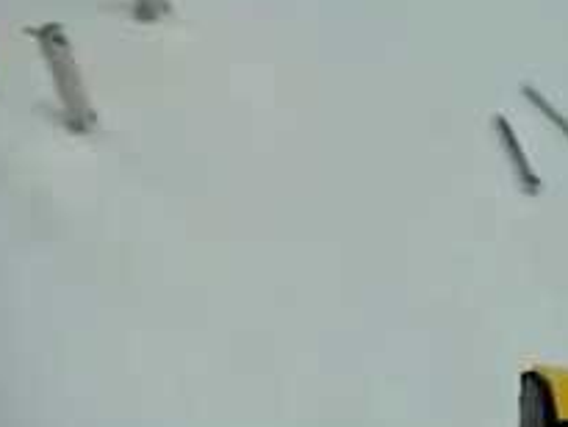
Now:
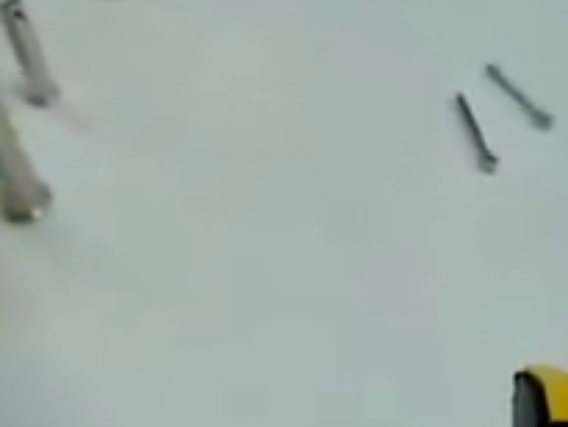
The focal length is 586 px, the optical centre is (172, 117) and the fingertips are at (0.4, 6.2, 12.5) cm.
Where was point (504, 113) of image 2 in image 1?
[545, 134]
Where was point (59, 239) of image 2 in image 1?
[91, 258]
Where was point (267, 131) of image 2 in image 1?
[307, 155]
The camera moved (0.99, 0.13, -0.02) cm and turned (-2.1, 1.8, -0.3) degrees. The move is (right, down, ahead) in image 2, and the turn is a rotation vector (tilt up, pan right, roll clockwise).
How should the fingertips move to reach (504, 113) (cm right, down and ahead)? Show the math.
Match in image 1: (545, 134)
Lens distortion: too large to triangulate
Depth by eye ≈ 24.4 cm
Right of the camera ≈ 15.6 cm
Down from the camera ≈ -0.2 cm
Offset = (right, down, depth) - fingertips = (15.6, -0.2, 24.4) - (0.4, 6.2, 12.5) = (15.2, -6.4, 11.9) cm
Would closing now pinch that exact spot? no
